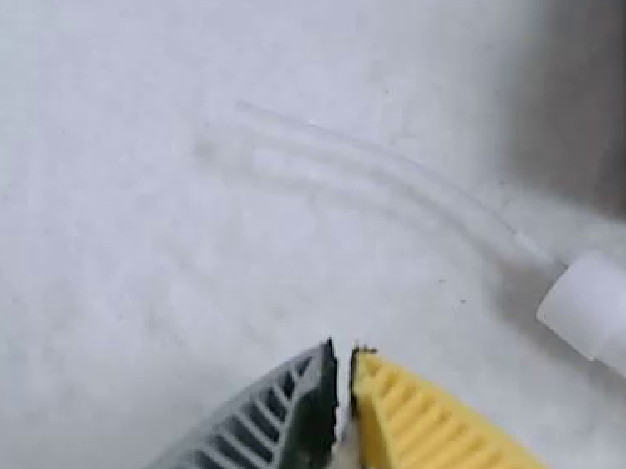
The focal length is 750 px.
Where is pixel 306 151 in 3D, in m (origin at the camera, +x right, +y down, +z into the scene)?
(-0.002, -0.025, 0.224)

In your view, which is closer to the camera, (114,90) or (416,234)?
(416,234)

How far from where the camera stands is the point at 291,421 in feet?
0.36

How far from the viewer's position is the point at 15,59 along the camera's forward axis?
267 mm

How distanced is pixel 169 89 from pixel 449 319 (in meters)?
0.12

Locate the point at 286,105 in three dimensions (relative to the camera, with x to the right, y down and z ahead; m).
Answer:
(-0.008, -0.040, 0.234)

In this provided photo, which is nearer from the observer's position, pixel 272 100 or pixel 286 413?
pixel 286 413

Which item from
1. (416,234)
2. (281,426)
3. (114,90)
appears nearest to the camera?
(281,426)

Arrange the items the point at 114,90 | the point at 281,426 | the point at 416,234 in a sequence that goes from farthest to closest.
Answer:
the point at 114,90 > the point at 416,234 > the point at 281,426

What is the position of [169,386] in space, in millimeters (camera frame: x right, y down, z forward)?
(-36, 38, 196)

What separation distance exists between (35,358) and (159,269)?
3.8 centimetres

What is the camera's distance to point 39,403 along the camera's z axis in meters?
0.20

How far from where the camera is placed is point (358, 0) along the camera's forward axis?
0.822 ft

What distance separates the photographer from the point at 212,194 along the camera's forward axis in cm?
22.3

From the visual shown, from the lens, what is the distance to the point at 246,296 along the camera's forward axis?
0.670ft

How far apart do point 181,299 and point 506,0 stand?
5.45 inches

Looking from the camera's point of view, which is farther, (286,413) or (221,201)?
(221,201)

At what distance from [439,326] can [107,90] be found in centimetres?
13.5

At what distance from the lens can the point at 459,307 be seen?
19.0 centimetres

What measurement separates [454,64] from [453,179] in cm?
4.3

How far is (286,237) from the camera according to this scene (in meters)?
0.21

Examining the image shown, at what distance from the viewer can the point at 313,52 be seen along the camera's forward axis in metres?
0.24
